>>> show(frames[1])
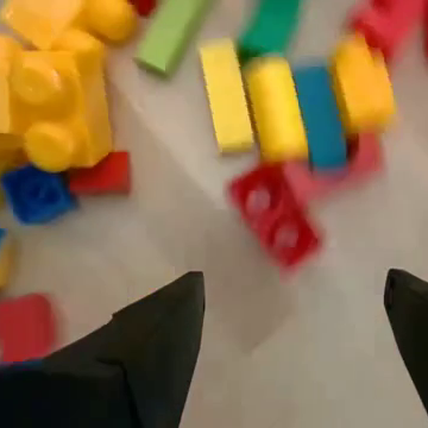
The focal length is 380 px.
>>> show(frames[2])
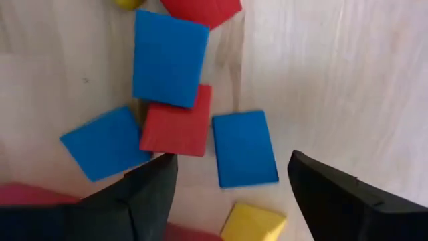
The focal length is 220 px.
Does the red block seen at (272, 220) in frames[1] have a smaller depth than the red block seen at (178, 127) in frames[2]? no
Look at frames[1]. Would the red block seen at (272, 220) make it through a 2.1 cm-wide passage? no
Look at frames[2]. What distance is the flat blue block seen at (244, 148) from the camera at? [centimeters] 11.2 cm
